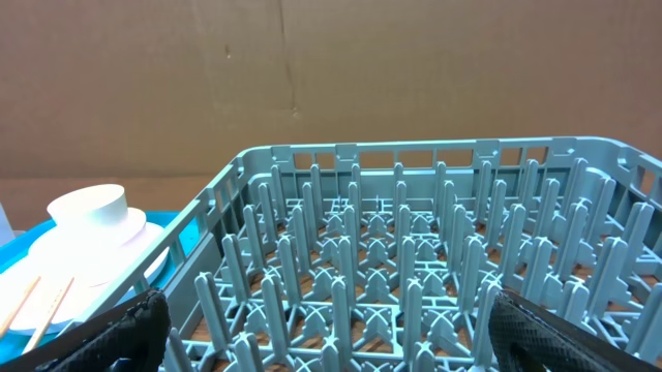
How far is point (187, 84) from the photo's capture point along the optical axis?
23.39 inches

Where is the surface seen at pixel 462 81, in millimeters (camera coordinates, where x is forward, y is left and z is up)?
(527, -213, 163)

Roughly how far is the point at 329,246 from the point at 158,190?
16.16 inches

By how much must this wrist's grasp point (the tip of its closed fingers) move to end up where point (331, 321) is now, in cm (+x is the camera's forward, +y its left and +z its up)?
(20.3, -0.3, -8.8)

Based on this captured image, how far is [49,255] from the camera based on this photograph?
36.2 cm

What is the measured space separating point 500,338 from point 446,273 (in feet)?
0.908

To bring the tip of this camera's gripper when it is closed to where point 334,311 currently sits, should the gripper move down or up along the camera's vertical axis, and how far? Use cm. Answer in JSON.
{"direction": "down", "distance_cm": 5.7}

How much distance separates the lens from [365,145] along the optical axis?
0.460 m

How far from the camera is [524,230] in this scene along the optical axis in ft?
1.373

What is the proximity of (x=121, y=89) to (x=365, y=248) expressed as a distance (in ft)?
1.788

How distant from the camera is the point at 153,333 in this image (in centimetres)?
8.7

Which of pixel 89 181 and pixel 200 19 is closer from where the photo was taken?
pixel 200 19

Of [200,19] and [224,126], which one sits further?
[224,126]

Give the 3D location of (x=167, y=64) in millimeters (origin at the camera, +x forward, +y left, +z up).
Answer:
(583, 282, 210)

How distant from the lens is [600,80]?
19.75 inches

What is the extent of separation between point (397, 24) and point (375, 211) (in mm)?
285

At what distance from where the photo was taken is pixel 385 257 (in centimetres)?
36.4

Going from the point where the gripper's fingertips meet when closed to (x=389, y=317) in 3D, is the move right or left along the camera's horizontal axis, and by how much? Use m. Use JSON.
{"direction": "right", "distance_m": 0.054}

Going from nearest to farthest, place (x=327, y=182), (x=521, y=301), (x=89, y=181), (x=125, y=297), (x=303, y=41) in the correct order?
(x=521, y=301)
(x=125, y=297)
(x=327, y=182)
(x=303, y=41)
(x=89, y=181)

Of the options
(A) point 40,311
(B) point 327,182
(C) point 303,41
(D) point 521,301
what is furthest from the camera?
(C) point 303,41

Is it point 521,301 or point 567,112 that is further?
point 567,112

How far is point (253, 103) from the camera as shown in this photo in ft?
1.938

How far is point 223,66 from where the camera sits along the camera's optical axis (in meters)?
0.570

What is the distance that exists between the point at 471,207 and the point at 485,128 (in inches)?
6.60

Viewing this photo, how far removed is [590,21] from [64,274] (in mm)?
737

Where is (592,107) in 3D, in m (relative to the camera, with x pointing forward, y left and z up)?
(0.519, -0.413, 0.120)

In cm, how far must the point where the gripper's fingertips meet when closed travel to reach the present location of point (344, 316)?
16.0
